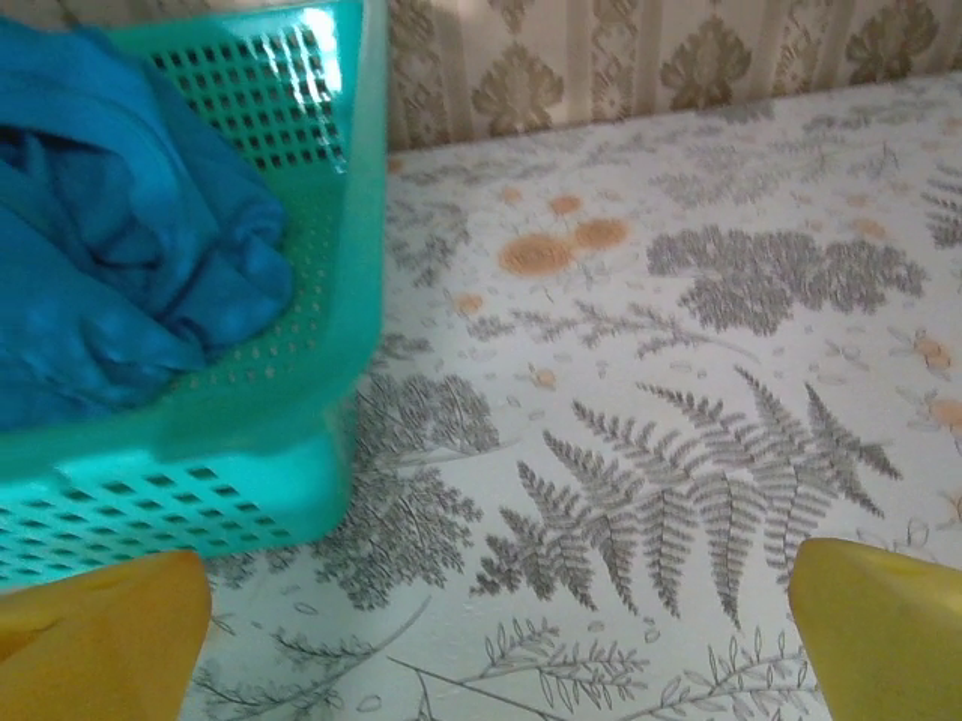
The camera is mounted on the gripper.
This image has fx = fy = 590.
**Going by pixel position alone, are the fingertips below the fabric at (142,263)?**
yes

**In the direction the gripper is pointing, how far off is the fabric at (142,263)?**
about 8.2in

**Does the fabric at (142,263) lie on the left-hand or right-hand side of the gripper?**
left

